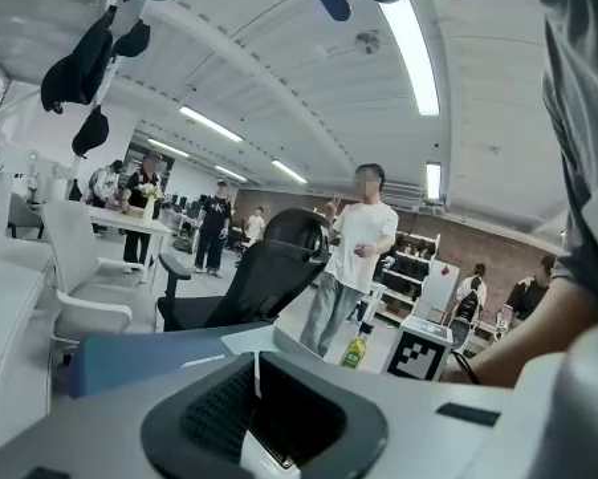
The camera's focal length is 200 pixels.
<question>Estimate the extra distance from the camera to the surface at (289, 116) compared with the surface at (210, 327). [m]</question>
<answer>Approx. 2.24 m.</answer>
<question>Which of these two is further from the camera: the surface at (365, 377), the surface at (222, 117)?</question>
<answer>The surface at (222, 117).</answer>
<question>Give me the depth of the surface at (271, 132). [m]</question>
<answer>Approx. 3.54 m.</answer>
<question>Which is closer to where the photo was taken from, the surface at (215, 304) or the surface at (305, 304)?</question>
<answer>The surface at (215, 304).</answer>
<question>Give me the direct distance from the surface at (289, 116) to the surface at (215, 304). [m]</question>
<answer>Approx. 2.99 m.</answer>
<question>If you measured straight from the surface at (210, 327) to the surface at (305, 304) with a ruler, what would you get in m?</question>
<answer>Approx. 2.79 m.</answer>
